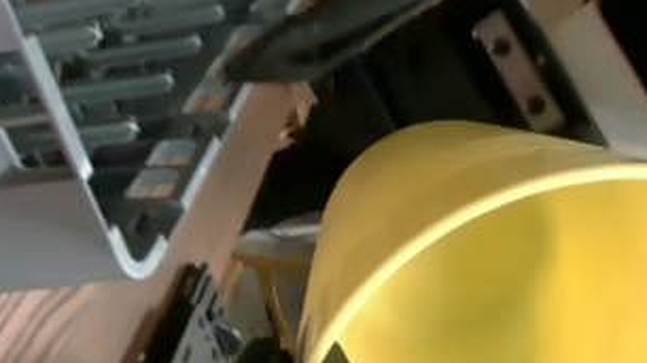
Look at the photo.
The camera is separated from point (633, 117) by 18.2 cm.
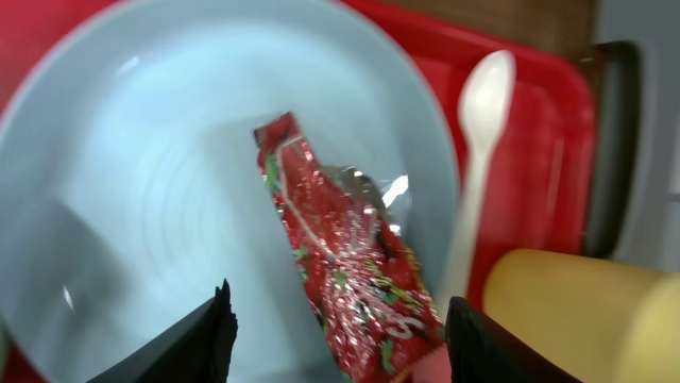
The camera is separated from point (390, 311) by 14.7 cm.
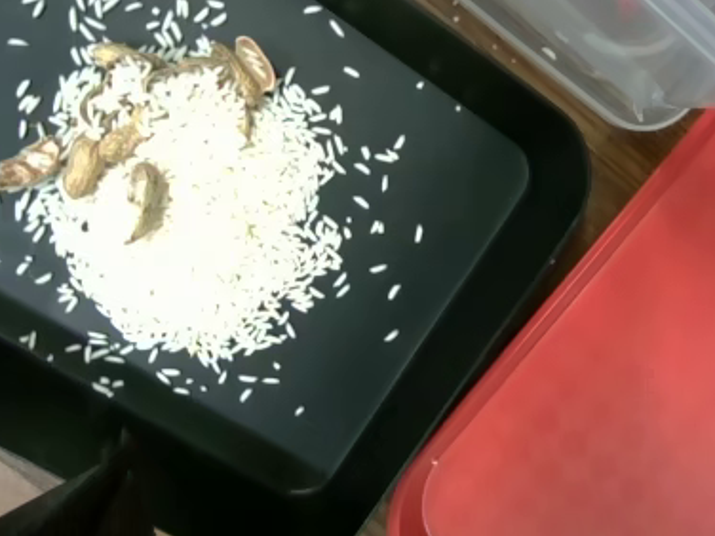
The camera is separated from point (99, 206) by 22.6 cm.
